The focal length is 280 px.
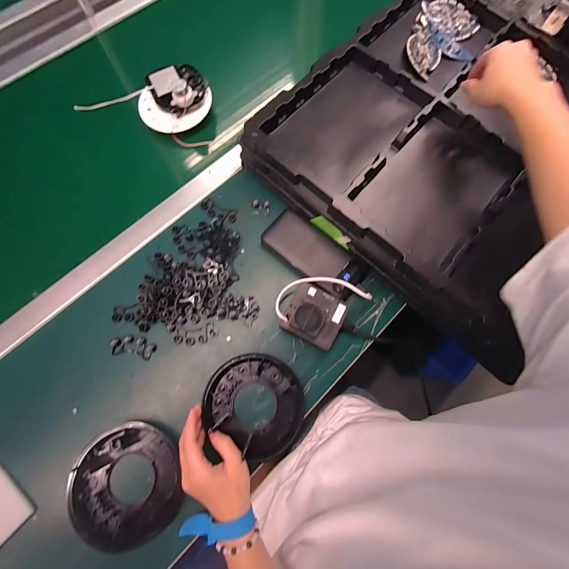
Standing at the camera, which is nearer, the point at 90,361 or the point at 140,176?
the point at 90,361

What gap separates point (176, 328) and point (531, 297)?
1.401 ft

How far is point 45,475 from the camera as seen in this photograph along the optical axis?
1.139 ft

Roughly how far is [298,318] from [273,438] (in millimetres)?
159

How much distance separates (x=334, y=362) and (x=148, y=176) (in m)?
0.867

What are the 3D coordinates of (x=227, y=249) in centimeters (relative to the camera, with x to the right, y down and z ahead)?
(-8.6, -5.3, 42.2)

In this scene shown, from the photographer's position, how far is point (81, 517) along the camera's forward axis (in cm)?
32.4

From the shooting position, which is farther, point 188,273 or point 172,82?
point 172,82

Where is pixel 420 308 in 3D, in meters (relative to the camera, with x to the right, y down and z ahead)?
(0.201, 0.036, 0.411)

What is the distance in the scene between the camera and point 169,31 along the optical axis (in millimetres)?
754

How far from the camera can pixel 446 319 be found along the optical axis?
0.377 m

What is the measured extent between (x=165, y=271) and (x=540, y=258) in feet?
1.472

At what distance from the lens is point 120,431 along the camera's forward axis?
0.352 metres

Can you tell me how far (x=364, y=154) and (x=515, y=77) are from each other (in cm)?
17.9

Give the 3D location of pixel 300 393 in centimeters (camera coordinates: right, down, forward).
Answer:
(2.1, 14.5, 37.1)

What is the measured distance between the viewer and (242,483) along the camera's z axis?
31.2cm

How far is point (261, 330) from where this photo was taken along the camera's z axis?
15.90 inches

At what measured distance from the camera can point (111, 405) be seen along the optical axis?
37.4 centimetres

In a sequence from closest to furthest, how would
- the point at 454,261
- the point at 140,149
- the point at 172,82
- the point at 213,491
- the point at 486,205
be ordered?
the point at 213,491, the point at 454,261, the point at 486,205, the point at 172,82, the point at 140,149

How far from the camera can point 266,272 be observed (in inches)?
16.93

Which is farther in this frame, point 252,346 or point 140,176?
point 140,176

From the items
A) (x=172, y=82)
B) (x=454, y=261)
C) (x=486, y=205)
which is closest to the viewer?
(x=454, y=261)

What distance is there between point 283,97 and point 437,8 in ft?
1.135
